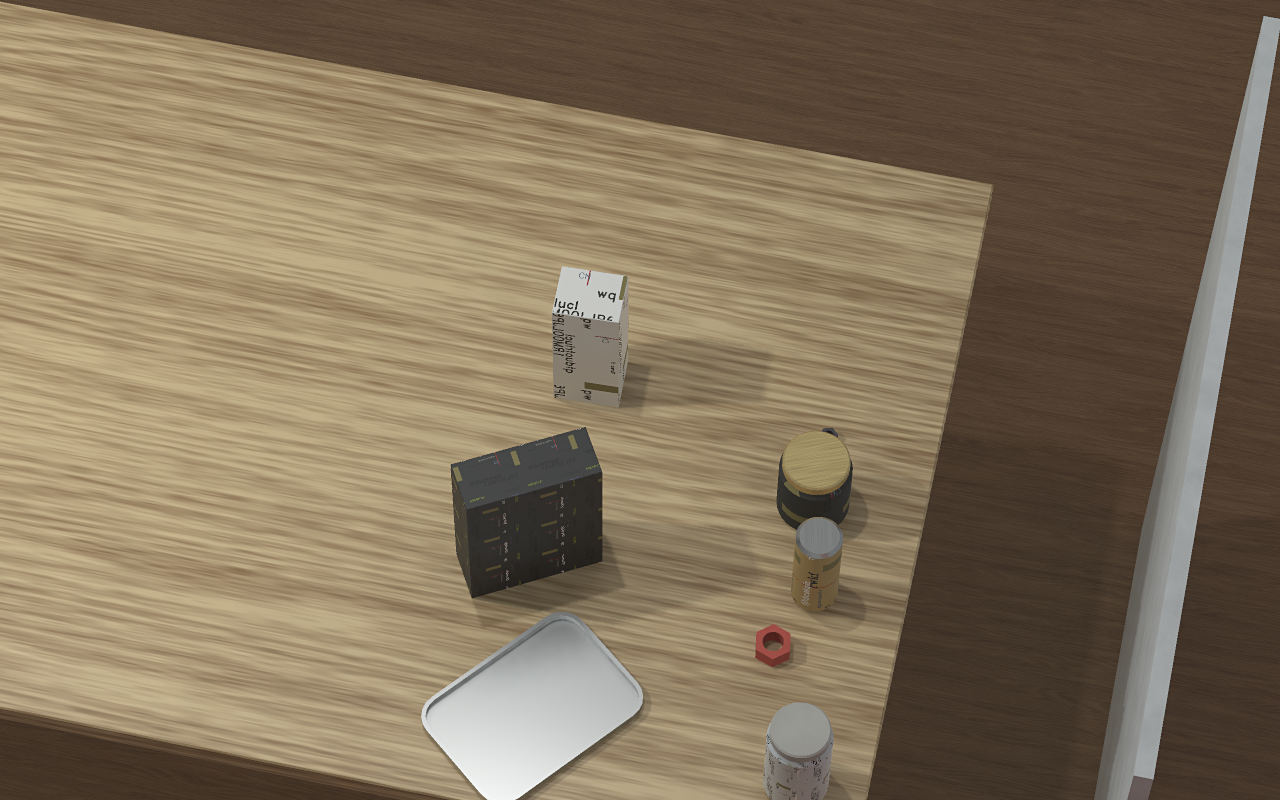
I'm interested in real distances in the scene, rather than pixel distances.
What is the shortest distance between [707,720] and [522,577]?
270 millimetres

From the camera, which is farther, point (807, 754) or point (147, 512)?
point (147, 512)

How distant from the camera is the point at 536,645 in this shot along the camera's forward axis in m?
4.559

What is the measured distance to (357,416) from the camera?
4712mm

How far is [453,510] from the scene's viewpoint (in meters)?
4.531

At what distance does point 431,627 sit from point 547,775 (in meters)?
0.232

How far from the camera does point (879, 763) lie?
535.2cm

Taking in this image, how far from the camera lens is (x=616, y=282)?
4584 millimetres

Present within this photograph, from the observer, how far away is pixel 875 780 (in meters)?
5.339

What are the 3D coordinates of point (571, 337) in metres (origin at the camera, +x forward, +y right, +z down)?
(4.602, -0.078, -0.071)

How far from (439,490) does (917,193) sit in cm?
69.9

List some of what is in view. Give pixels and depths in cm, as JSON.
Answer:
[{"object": "box", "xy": [527, 512], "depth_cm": 446.1}]

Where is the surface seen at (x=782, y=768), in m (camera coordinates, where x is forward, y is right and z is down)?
(4.373, 0.154, 0.398)

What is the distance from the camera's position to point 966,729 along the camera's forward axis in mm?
5378

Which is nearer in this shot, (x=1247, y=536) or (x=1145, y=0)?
(x=1247, y=536)

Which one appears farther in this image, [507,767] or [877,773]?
[877,773]

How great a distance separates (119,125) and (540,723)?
958mm

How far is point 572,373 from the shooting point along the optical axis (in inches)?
183.89
